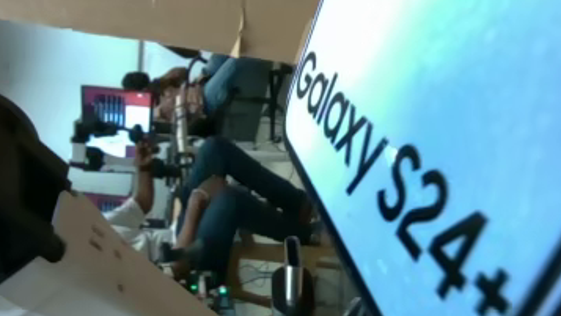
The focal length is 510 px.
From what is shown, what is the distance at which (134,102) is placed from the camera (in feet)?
10.074

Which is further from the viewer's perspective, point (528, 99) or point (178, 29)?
point (178, 29)

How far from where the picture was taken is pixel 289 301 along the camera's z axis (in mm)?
87

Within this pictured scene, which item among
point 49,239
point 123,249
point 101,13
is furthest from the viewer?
point 101,13

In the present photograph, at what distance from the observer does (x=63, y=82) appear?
3599 millimetres

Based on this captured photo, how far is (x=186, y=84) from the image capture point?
3.333m

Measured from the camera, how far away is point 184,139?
2.822 meters

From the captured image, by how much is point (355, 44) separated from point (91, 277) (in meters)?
0.182

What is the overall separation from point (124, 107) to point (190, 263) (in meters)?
1.512

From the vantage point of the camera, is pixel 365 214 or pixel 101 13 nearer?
pixel 365 214

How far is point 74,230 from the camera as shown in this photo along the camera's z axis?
0.229 metres

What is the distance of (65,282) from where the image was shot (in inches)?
8.30

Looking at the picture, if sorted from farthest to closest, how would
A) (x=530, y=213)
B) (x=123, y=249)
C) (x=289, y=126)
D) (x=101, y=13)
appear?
(x=101, y=13) → (x=123, y=249) → (x=289, y=126) → (x=530, y=213)

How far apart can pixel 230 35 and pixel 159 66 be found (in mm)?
3093

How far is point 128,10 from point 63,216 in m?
0.549

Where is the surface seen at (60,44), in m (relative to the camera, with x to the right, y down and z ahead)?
(-1.484, -0.760, 3.570)

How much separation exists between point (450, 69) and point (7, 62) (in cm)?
397.6

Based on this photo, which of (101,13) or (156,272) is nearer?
(156,272)

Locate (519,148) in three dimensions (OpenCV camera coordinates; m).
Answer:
(0.018, -0.001, 0.039)

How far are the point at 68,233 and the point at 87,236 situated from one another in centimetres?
1.2

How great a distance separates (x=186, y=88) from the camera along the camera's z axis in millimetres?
3275

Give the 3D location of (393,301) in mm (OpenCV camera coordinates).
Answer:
(11, 14, 50)

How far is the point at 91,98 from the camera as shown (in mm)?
3019
